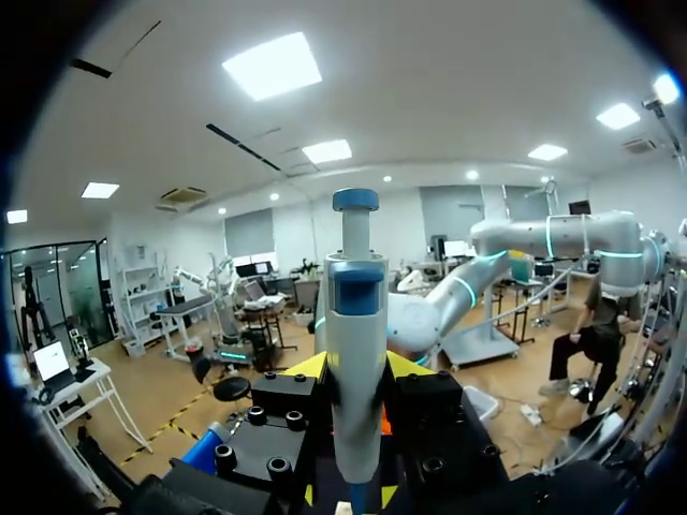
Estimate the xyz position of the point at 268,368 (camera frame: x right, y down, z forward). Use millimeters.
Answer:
(-965, 1130, 2268)

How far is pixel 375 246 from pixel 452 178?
240.9 cm

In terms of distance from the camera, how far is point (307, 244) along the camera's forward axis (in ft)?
18.052

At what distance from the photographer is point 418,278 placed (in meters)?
2.407

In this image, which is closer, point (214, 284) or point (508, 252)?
point (508, 252)

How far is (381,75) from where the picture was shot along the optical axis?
52.23 inches

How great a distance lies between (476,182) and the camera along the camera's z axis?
4.814 m

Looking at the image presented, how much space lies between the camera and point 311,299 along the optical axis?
156.49 inches

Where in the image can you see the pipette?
[356, 355]

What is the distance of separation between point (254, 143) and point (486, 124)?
279.7 cm

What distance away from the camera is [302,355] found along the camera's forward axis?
2671mm

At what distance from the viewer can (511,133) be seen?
212.9 cm

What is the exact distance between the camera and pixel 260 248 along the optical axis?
5.645 m

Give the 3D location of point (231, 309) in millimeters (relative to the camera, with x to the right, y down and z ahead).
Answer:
(-1580, 528, 2590)

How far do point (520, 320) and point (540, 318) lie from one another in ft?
1.137

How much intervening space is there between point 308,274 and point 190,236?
10.614 ft

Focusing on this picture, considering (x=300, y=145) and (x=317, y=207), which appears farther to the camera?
(x=317, y=207)

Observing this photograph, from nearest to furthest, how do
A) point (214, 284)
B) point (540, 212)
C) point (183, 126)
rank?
1. point (183, 126)
2. point (214, 284)
3. point (540, 212)
